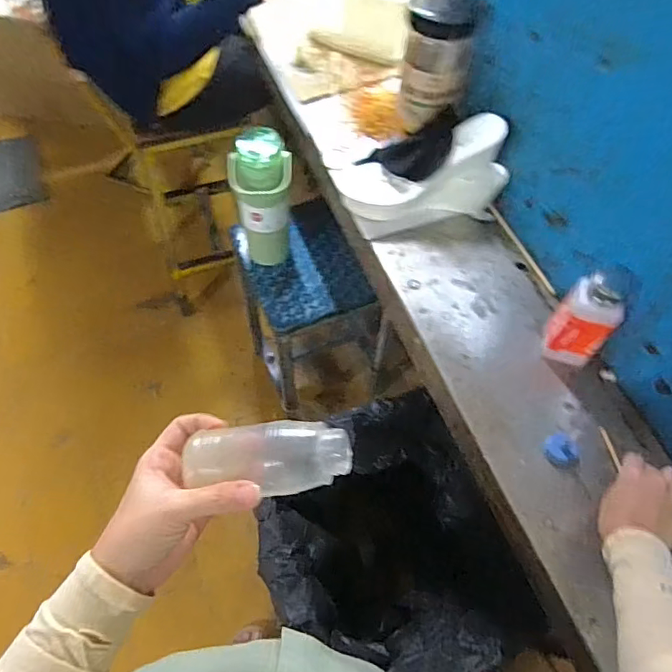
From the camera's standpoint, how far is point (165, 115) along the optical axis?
3.638 feet

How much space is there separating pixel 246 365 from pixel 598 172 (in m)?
1.14

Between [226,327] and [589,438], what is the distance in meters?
1.21

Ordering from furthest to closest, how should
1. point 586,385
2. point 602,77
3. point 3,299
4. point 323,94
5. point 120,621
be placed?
1. point 3,299
2. point 323,94
3. point 586,385
4. point 602,77
5. point 120,621

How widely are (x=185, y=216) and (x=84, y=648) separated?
4.946ft

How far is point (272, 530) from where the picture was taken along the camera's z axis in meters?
0.79

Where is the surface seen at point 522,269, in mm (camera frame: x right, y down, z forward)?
(267, -88, 780)

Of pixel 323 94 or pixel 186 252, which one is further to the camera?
pixel 186 252

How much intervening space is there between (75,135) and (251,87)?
1.34 m

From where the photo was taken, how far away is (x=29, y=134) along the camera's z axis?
2.12 m

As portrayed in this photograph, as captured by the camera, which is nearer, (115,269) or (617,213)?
(617,213)

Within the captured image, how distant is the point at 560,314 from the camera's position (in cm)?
66.6

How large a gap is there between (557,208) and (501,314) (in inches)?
5.74

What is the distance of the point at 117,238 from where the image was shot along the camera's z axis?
5.405 ft

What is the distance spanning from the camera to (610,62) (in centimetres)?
57.1

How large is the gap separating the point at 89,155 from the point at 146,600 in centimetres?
217.4

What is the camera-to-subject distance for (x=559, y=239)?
71.0 centimetres

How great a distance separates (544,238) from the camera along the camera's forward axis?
2.421 ft

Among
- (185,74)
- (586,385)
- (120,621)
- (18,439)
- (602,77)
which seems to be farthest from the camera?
(18,439)

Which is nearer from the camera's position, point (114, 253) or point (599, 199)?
point (599, 199)

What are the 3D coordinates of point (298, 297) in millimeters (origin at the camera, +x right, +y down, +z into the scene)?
(-82, -68, 1063)

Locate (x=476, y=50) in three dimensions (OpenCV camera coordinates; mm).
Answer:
(184, -372, 755)

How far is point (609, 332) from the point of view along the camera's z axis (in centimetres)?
62.0
